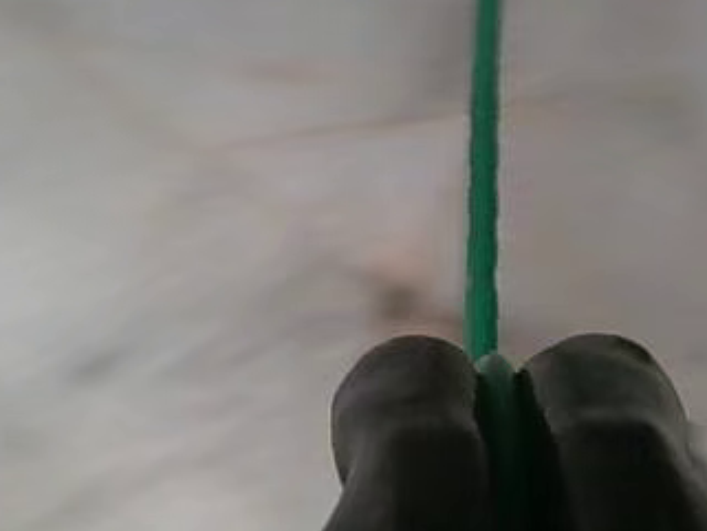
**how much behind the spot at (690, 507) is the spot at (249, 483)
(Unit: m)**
0.552 metres

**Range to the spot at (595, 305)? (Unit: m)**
0.588 metres

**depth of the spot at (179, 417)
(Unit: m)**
0.619 metres

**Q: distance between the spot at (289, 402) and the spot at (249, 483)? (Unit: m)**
0.063 metres

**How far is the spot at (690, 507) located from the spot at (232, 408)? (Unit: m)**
0.569 metres

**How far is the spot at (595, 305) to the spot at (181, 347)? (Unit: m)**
0.282 metres

